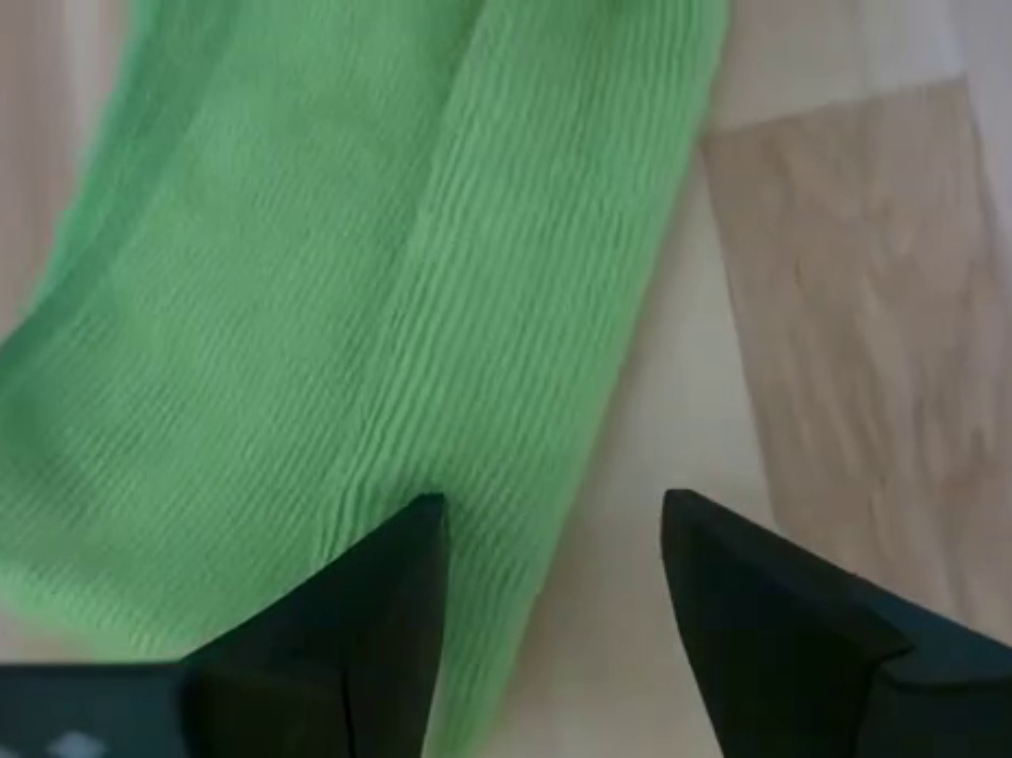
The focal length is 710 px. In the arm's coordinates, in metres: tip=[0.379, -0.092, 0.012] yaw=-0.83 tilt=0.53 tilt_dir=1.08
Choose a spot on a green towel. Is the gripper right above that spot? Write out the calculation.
Green towel: pixel (320, 339)
Going straight down, the gripper lands at: (556, 521)
Offset right in the image ≈ -0.045 m
Offset up in the image ≈ 0.034 m
Image right, in the arm's axes = (cos(yaw), sin(yaw)) = (cos(-0.83), sin(-0.83)) = (0.675, -0.738)
Image up, in the arm's axes = (-sin(yaw), cos(yaw)) = (0.738, 0.675)
Move = offset right · image right + offset up · image up = -0.045 · (0.675, -0.738) + 0.034 · (0.738, 0.675) = (-0.005, 0.056) m
Target = tip + move = (0.379, -0.092) + (-0.005, 0.056) = (0.374, -0.036) m
Distance to move = √((-0.005)² + 0.056²) = 0.056 m
Lined up (within 0.02 m)? 0.056 ≥ 0.02, so no
